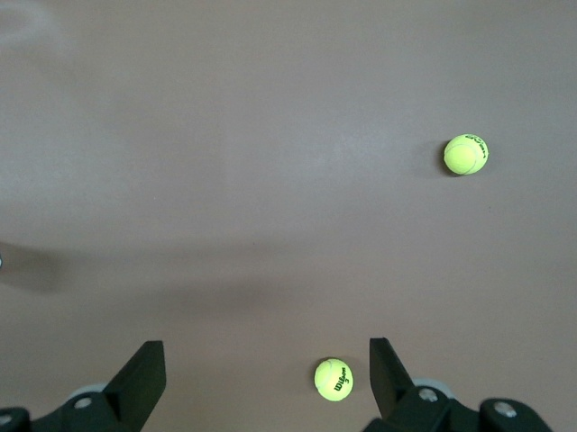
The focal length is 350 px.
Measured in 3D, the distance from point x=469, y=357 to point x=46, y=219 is 83.0 centimetres.
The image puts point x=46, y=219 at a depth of 64.2 centimetres.
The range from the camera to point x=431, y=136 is 61.6 centimetres.
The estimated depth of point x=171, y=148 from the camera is 62.7 centimetres.
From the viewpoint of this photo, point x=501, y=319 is 64.1 centimetres away.
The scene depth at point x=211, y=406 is 66.6 centimetres.
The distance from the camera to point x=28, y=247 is 64.7 centimetres.
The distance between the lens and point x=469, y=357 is 64.8 centimetres.
